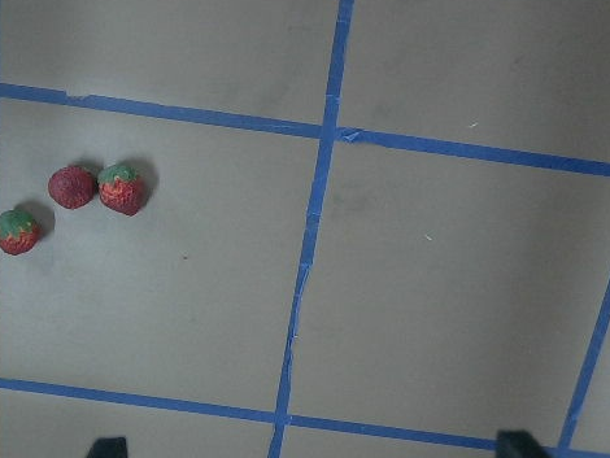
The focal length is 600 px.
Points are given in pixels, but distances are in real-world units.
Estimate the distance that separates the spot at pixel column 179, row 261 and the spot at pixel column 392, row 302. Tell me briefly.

6.6 inches

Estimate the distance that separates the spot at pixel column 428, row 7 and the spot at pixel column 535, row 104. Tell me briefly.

4.0 inches

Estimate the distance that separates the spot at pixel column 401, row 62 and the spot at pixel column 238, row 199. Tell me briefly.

5.9 inches

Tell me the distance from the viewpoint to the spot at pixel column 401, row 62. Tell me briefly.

Approximately 16.8 inches.

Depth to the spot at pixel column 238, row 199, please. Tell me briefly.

Somewhere near 17.6 inches.

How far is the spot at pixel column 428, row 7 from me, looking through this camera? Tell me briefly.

It's roughly 16.4 inches from the lens.

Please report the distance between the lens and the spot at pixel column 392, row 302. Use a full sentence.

The camera is 18.7 inches from the spot at pixel column 392, row 302.

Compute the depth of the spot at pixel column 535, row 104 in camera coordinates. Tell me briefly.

Maybe 17.2 inches.

